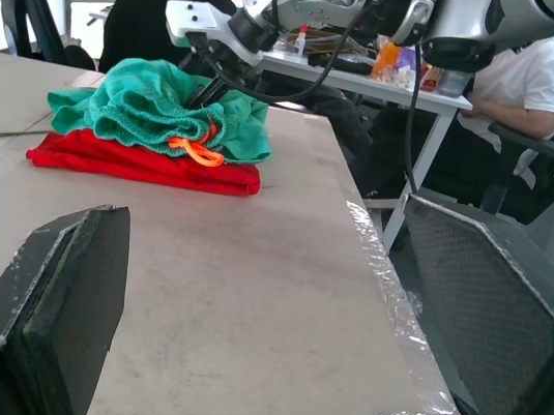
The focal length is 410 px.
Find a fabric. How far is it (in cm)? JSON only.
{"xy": [77, 151], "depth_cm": 39.7}
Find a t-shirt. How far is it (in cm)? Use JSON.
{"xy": [517, 84], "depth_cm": 134.6}
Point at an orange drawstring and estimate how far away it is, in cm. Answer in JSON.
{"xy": [201, 154], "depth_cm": 39.3}
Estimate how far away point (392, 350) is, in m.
0.255
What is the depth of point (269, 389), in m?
0.216
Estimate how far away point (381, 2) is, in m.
0.380
